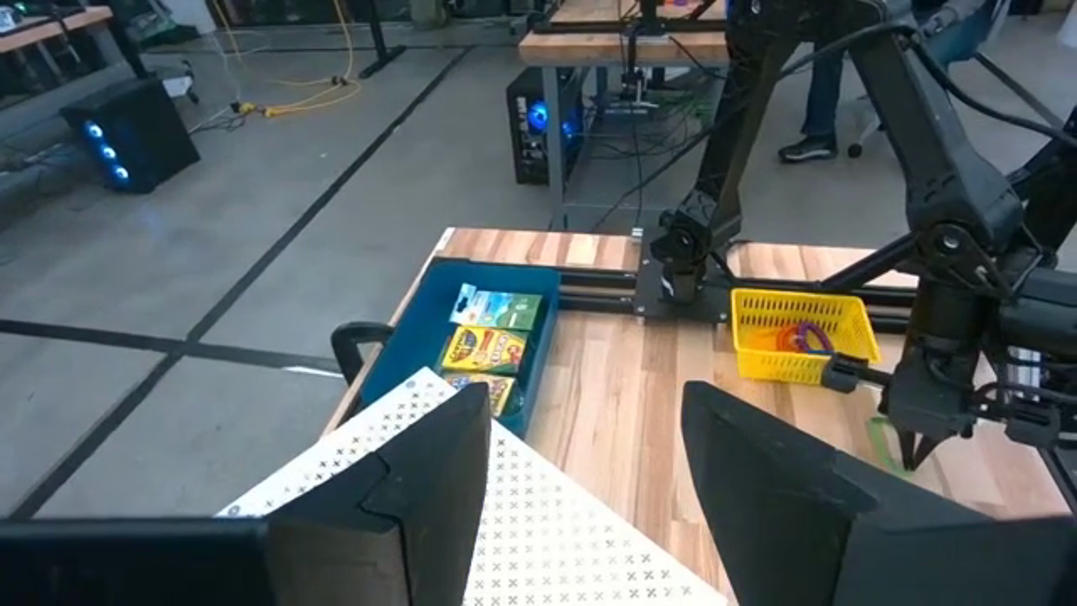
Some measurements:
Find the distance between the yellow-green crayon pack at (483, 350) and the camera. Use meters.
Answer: 0.689 meters
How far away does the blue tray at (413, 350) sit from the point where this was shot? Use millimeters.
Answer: 699 millimeters
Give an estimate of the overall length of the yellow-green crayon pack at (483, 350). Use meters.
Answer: 0.098 meters
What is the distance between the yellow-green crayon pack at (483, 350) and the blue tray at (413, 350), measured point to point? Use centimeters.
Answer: 9.2 centimeters
